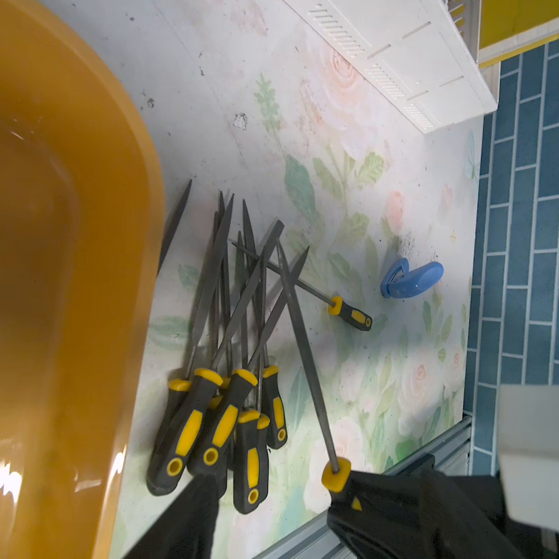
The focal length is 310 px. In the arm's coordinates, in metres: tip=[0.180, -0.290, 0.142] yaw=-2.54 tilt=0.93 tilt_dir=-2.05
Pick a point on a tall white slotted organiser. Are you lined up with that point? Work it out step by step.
Tall white slotted organiser: at (400, 41)
Going straight down, the gripper lands at: (143, 381)
Gap right in the picture ≈ 0.204 m
Gap up in the picture ≈ 0.247 m
Picture right, in the arm's axes = (cos(yaw), sin(yaw)) = (cos(-2.54), sin(-2.54)) = (-0.824, -0.566)
Picture up, in the arm's axes = (-sin(yaw), cos(yaw)) = (0.566, -0.824)
Move = gap right × picture right + gap up × picture up = 0.204 × (-0.824, -0.566) + 0.247 × (0.566, -0.824) = (-0.028, -0.319) m
New position = tip + move = (0.180, -0.290) + (-0.028, -0.319) = (0.152, -0.609) m
Distance to move = √((-0.028)² + (-0.319)²) = 0.320 m
Lined up (within 0.02 m)? 0.320 ≥ 0.02, so no
